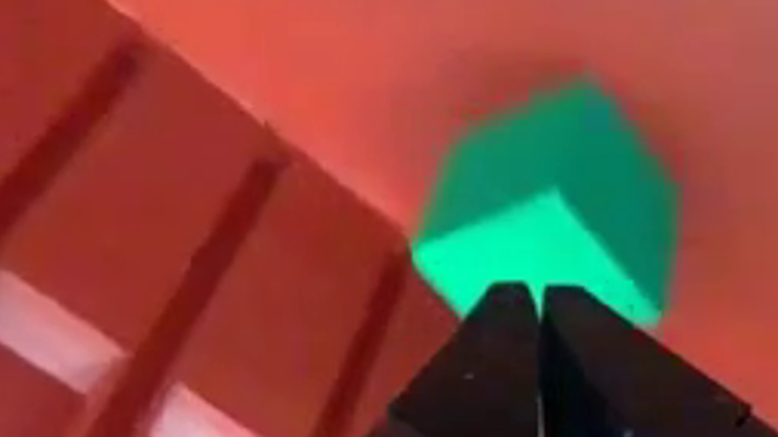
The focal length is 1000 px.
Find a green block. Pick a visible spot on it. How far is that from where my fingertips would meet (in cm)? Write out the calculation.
Where the fingertips would meet: pixel (537, 328), depth: about 11.0 cm
Green block: pixel (548, 210), depth: about 15.0 cm
Ahead = object depth - fingertip depth = 15.0 - 11.0 = 4.0 cm
Right of the fingertips: about 0.6 cm
Down from the fingertips: about -1.1 cm
Straight-line distance = sqrt(ahead^2 + right^2 + down^2) = sqrt(4.0^2 + 0.6^2 + (-1.1)^2) = 4.2 cm
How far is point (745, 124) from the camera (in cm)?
16.8
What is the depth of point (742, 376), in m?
0.21
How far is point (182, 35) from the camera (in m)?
0.19
